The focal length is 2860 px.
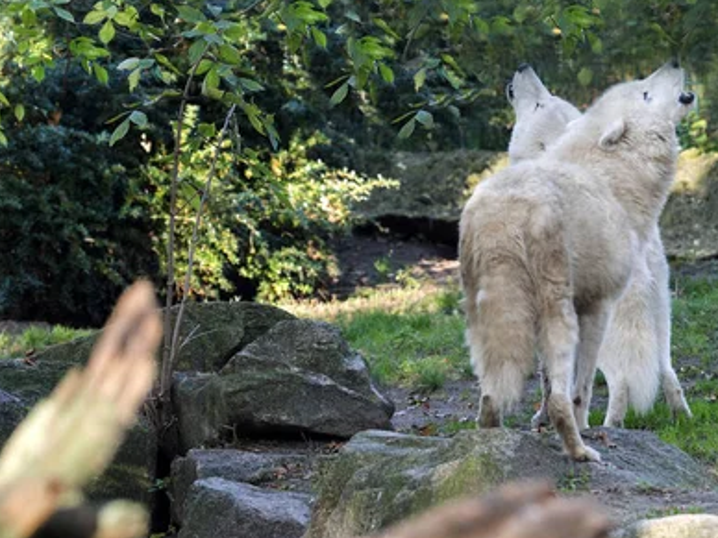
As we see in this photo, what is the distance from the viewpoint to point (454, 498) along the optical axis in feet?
34.4

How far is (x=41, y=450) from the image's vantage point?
277 cm

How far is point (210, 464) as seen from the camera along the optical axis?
15572mm

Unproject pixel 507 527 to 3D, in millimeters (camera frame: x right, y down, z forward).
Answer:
(131, 228, 2515)

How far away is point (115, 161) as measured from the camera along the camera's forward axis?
101 feet

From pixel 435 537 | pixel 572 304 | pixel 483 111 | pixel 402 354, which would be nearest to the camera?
pixel 435 537

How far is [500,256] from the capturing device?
13.4 m

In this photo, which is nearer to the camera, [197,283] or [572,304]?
[572,304]

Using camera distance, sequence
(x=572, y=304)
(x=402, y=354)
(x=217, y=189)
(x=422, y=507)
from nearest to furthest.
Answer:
1. (x=422, y=507)
2. (x=572, y=304)
3. (x=402, y=354)
4. (x=217, y=189)

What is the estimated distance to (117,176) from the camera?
3029 centimetres

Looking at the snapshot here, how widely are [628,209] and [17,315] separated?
15123mm

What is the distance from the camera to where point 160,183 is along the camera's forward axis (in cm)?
3083

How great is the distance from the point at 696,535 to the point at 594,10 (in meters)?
7.23

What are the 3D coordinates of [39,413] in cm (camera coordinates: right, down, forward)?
(-31, 14, 282)

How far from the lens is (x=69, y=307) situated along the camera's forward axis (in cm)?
3019

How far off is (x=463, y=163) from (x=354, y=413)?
21078mm

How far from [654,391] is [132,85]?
4636mm

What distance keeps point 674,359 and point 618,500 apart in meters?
10.7

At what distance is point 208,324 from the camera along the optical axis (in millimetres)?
19888

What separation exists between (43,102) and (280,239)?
3.56 m

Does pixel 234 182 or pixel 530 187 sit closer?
pixel 530 187

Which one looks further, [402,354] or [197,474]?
[402,354]

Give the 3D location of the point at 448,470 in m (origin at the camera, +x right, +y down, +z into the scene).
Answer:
(0.33, 0.75, 10.63)
